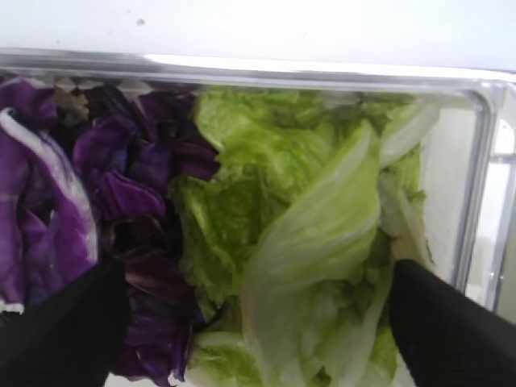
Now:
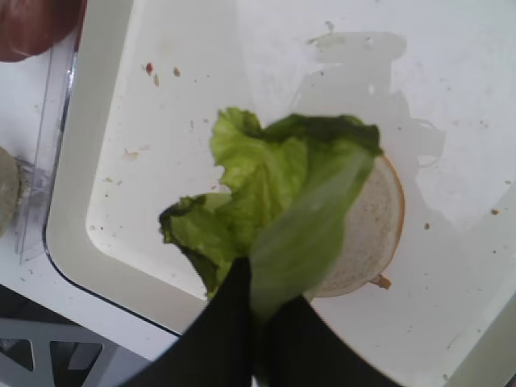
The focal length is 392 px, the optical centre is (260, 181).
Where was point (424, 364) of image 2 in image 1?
out of view
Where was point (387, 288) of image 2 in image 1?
out of view
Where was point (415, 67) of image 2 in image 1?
out of view
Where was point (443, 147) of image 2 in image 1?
out of view
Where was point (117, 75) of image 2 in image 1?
out of view
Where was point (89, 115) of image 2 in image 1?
out of view
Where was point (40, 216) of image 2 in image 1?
out of view
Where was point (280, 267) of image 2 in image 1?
moved
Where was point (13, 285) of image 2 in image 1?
out of view
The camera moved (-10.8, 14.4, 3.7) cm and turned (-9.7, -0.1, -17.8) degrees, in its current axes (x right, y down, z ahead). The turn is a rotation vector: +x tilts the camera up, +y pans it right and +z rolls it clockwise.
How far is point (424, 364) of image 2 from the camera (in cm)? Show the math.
Match in image 1: out of view, so can't triangulate
Estimated depth: about 22.2 cm
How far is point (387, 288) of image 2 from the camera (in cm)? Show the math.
Match in image 1: out of view, so can't triangulate
Estimated depth: about 21.2 cm
